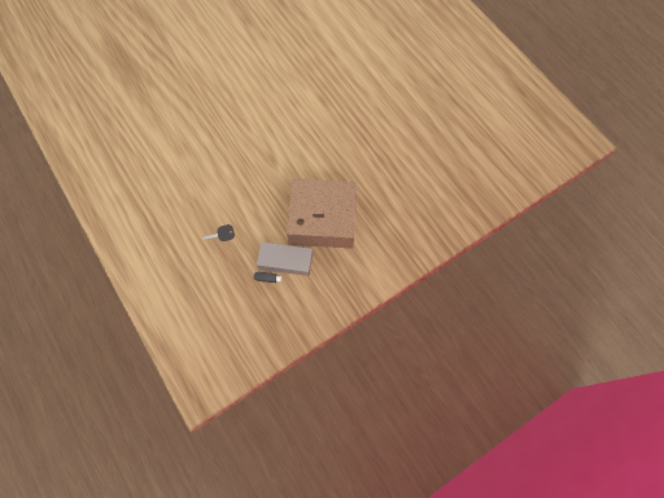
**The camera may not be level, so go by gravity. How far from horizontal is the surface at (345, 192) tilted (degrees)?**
0°

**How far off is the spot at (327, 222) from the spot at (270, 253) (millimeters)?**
91 millimeters

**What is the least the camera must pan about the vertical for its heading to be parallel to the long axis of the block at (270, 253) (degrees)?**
79°

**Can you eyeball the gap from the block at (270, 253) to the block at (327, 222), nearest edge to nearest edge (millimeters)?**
8 millimeters

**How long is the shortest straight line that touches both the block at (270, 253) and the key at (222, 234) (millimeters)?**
45 millimeters

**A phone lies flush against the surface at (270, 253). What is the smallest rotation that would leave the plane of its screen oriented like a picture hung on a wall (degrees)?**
90°

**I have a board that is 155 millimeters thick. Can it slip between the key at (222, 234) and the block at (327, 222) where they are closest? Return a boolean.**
False

